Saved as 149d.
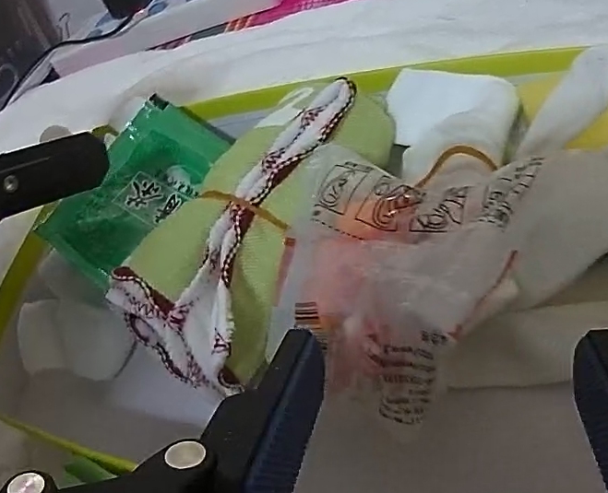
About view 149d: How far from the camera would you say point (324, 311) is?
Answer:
14.0 centimetres
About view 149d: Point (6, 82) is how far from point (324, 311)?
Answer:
60.9 centimetres
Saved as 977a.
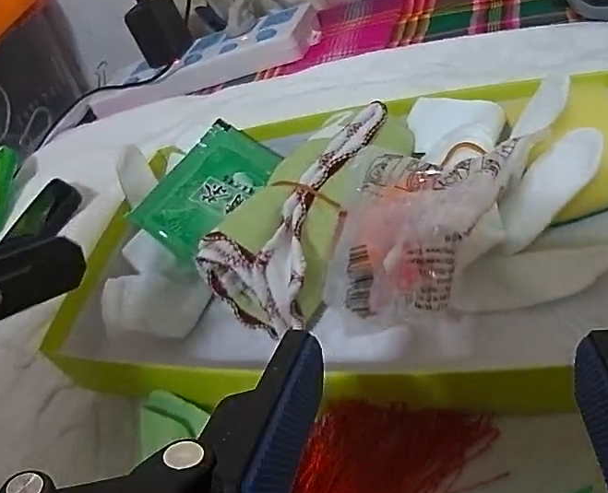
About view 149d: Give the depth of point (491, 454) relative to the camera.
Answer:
13.5 centimetres
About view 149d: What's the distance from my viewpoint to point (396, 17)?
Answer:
30.4 centimetres
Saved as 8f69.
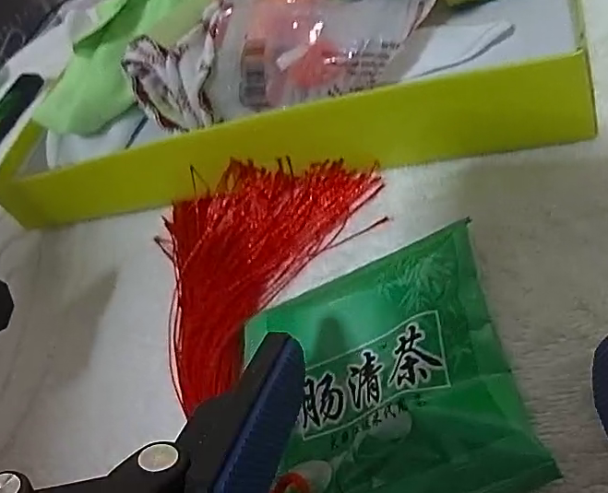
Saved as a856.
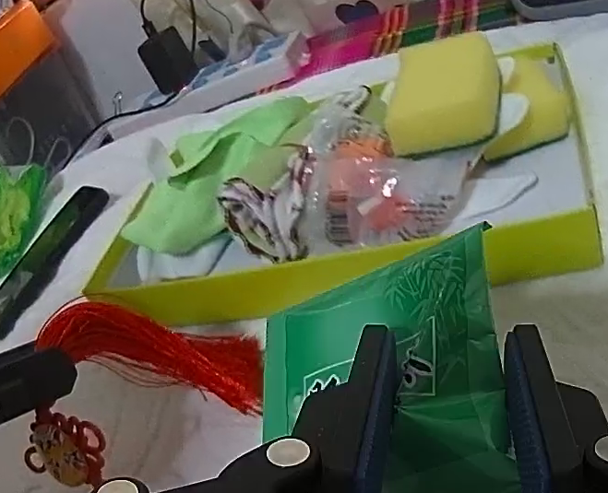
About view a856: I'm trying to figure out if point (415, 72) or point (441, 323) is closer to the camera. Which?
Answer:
Point (441, 323)
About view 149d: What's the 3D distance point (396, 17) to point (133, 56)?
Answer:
22.5 centimetres
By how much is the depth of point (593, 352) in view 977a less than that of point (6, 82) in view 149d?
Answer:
49.2 centimetres
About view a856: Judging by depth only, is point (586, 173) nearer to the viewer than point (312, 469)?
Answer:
No
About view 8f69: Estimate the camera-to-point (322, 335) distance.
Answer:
15.0 centimetres
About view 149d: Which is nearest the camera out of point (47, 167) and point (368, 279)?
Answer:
Point (368, 279)
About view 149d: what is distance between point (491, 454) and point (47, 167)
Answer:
15.4 centimetres
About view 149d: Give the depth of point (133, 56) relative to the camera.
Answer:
42.2 centimetres
